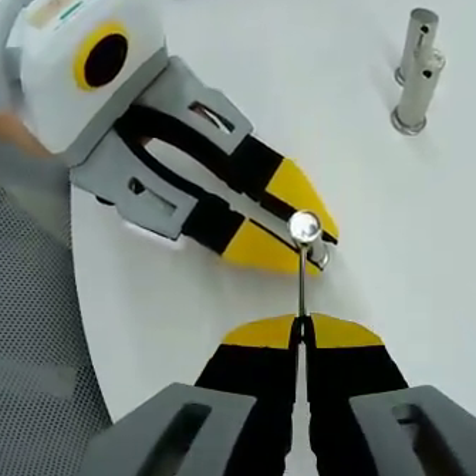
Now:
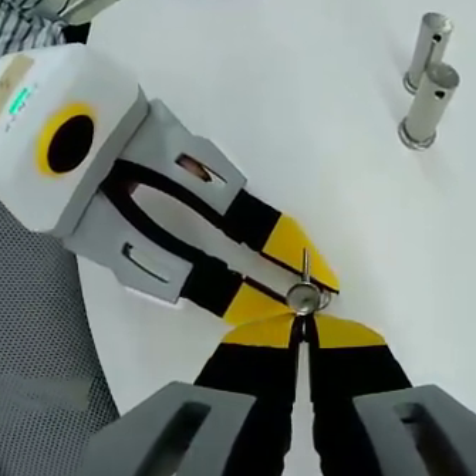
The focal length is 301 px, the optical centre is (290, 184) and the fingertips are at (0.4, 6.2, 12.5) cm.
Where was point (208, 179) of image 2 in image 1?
[217, 126]
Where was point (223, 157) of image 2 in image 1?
[233, 107]
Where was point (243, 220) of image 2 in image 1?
[247, 165]
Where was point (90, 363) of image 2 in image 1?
[74, 339]
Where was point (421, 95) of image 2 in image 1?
[410, 80]
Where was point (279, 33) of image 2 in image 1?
[279, 32]
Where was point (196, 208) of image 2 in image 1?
[202, 154]
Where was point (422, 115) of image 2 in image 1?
[412, 98]
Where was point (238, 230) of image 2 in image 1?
[241, 176]
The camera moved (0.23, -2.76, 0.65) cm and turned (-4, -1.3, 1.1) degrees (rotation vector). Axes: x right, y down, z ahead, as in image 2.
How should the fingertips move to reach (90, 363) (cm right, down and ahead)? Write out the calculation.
In image 1: (74, 339)
Lens distortion: too large to triangulate
Depth ~ 19.2 cm
Right of the camera ~ -18.4 cm
Down from the camera ~ 16.4 cm
From the fingertips = (right, down, depth) - fingertips = (-18.4, 16.4, 19.2) - (0.4, 6.2, 12.5) = (-18.8, 10.2, 6.7) cm
Between the fingers? no
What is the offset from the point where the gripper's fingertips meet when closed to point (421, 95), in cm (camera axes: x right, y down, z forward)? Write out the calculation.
In image 1: (410, 80)
Lens distortion: too large to triangulate
Depth ~ 15.0 cm
Right of the camera ~ 7.2 cm
Down from the camera ~ -4.9 cm
From the fingertips = (right, down, depth) - fingertips = (7.2, -4.9, 15.0) - (0.4, 6.2, 12.5) = (6.8, -11.1, 2.5) cm
Between the fingers? no
